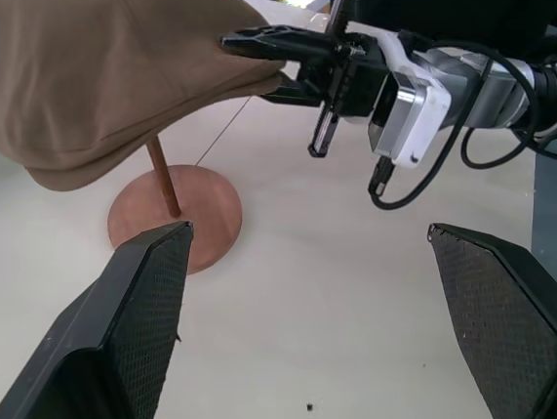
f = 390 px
### Can you measure the spot at (143,60) to the hat stand at (164,179), in millimetres?
~154mm

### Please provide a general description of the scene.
A brown fabric item, resembling a cap, rests on a stand with a round copper-coloured base on a pale surface. Another robotic arm with a black gripper and looping black cables reaches in from the upper right. Two dark, textured gripper fingers frame the lower part of the view.

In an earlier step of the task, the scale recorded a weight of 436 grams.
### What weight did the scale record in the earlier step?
436 grams.

### distance from camera to the hat stand at (164,179), in millimetres?
~354mm

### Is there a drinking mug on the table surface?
No, there is not.

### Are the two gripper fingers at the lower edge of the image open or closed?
They are open.

### Tell me if the spot at (189,62) is nearer to the camera than 100mm.
No

